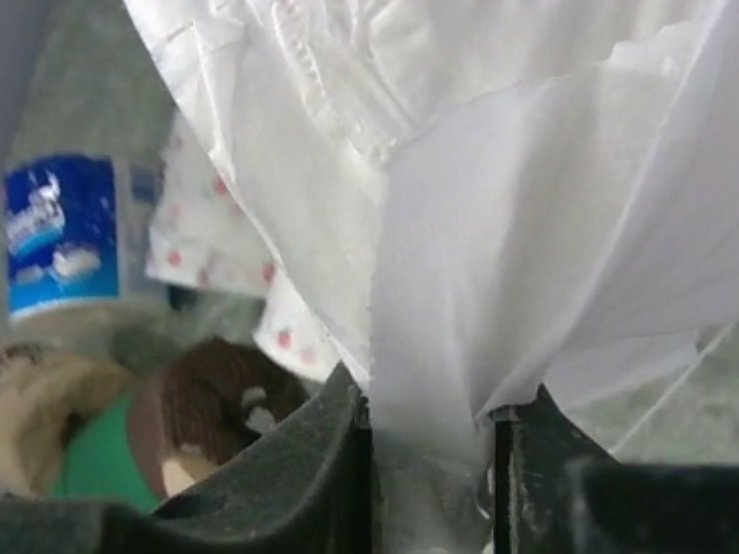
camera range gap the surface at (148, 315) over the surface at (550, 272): 560 millimetres.
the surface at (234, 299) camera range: 600 millimetres.
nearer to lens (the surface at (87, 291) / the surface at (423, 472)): The surface at (423, 472).
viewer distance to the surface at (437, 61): 111 millimetres.
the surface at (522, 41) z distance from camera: 109 millimetres.
